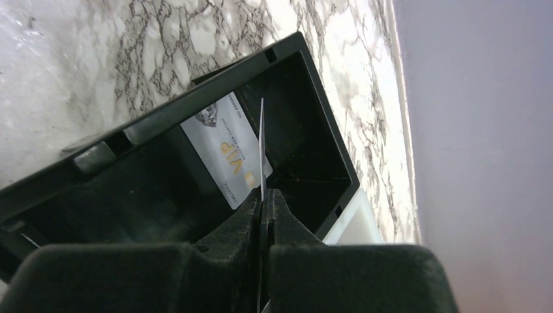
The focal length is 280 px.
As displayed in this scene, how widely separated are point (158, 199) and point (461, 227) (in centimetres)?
50.4

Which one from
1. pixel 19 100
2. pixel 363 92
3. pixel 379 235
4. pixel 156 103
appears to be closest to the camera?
pixel 19 100

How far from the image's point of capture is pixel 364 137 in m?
0.378

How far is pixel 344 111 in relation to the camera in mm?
345

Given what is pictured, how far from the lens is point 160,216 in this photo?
0.185m

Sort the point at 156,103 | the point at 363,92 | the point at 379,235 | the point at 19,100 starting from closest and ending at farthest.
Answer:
1. the point at 19,100
2. the point at 156,103
3. the point at 379,235
4. the point at 363,92

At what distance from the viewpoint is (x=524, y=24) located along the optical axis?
0.368m

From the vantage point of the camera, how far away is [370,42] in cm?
39.4

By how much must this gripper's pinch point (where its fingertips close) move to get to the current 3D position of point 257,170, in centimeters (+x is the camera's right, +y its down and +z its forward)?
(-1.1, -0.8, 9.2)

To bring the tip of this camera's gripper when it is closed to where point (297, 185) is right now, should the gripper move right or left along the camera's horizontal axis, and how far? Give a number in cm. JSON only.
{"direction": "right", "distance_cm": 2.2}

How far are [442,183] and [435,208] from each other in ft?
0.166

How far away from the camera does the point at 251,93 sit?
0.725ft

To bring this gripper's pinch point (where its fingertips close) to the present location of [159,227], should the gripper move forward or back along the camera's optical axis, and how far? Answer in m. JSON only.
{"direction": "forward", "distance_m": 0.035}

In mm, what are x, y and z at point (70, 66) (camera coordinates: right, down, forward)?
(-115, -51, 155)

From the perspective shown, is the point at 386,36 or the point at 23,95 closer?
the point at 23,95

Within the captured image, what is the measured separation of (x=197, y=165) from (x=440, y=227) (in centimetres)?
48.0

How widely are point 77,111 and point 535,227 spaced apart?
1.863 ft

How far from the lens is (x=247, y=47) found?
241 millimetres

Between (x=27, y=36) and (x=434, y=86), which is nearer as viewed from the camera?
(x=27, y=36)

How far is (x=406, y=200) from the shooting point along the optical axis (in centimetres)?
47.3

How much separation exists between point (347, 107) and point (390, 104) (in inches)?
4.88

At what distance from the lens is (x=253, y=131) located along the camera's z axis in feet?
0.784

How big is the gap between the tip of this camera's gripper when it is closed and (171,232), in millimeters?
83

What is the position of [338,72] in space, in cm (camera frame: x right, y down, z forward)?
(7.1, -10.3, 33.8)

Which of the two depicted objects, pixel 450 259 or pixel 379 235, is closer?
pixel 379 235

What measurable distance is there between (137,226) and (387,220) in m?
0.355

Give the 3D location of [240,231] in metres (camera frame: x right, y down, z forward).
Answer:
(-0.012, 0.023, 0.088)
